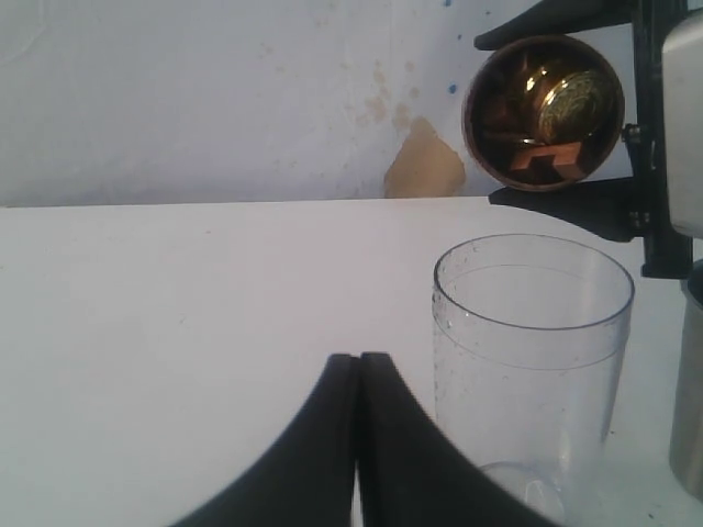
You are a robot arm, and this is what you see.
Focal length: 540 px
Relative to the camera, the point at [67, 339] sits at a depth of 18.4 inches.
Relative to the camera, the point at [423, 366] sits at a depth of 16.3 inches.
Relative to the camera, the point at [159, 47] sits at a depth of 25.4 inches.
Relative to the camera, the point at [489, 231] sits at a depth of 24.3 inches.
Relative to the camera, the point at [547, 310] sits at a depth of 11.8 inches.
Relative to the camera, the point at [40, 45] sits at a depth of 25.5 inches.
